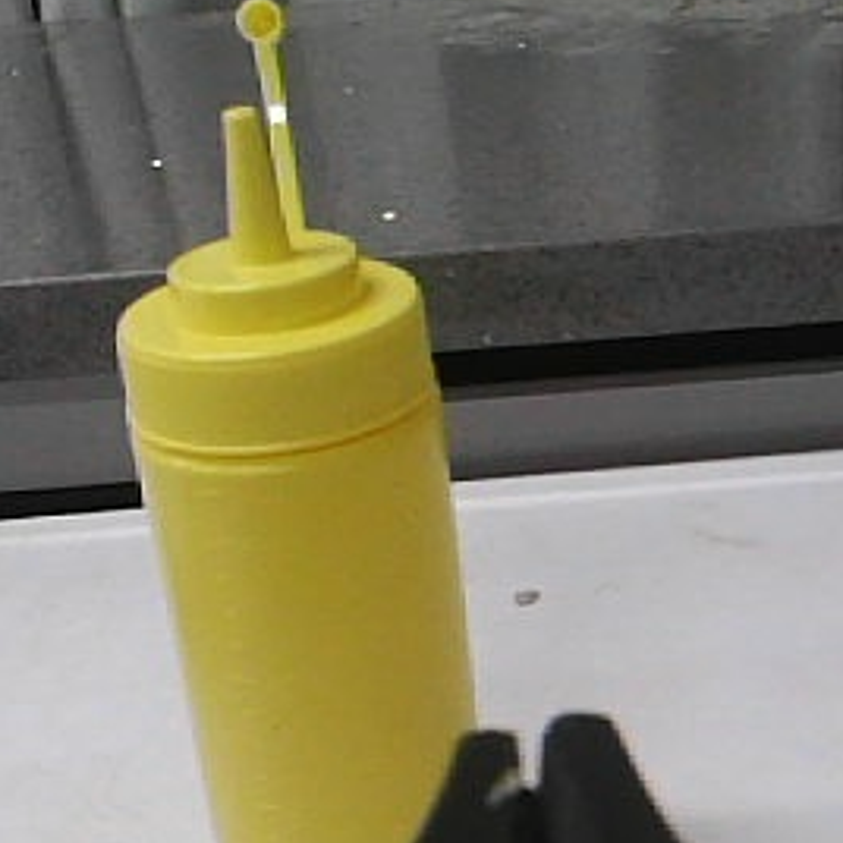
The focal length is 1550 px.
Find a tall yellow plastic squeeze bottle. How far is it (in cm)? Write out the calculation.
Position in the image: (281, 391)
Endpoints: (156, 526), (446, 472)
Size in pixels = √((446 − 156)² + (526 − 472)²) = 295 px
True size ≈ 5.9 cm
Distance from the camera = focal length × true size / size in pixels = 1550 × 5.9 / 295 = 31.0 cm
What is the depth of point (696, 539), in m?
0.54
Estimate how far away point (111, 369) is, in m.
0.58
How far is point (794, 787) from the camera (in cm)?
41.4
